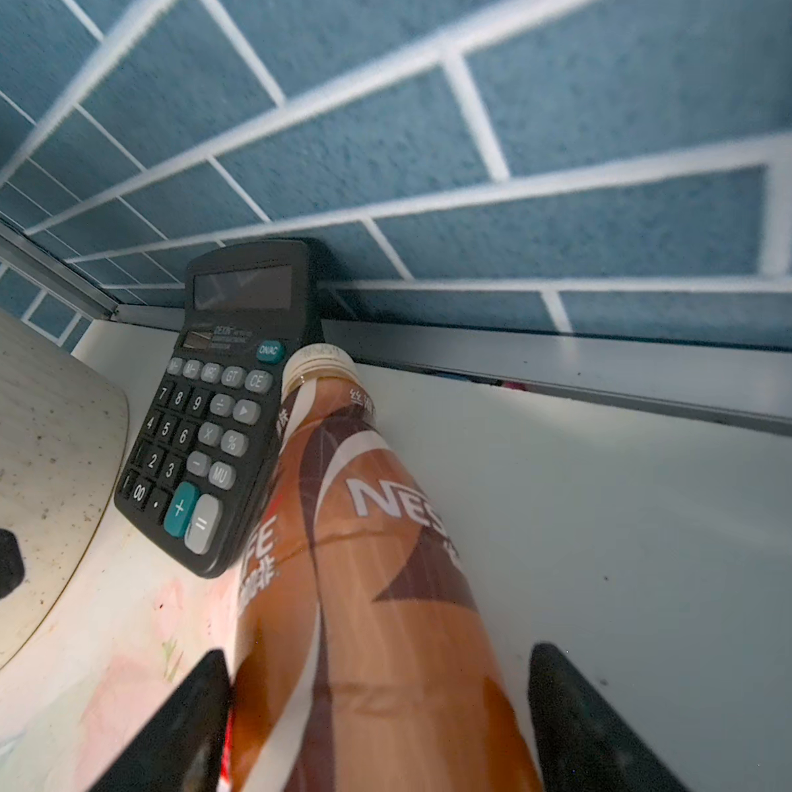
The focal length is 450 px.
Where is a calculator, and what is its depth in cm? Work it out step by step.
Location: (197, 468)
Opposite edges: (172, 556), (275, 240)
Apparent span = sqrt((275 - 172)**2 + (556 - 240)**2) = 332 px
Actual span ~ 14.7 cm
Depth = focal length * actual span / apparent span = 450 * 14.7 / 332 = 19.9 cm
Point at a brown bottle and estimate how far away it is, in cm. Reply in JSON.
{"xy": [373, 705], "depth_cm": 7.4}
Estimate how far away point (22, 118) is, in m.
0.244
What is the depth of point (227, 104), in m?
0.158
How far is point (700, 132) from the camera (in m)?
0.097
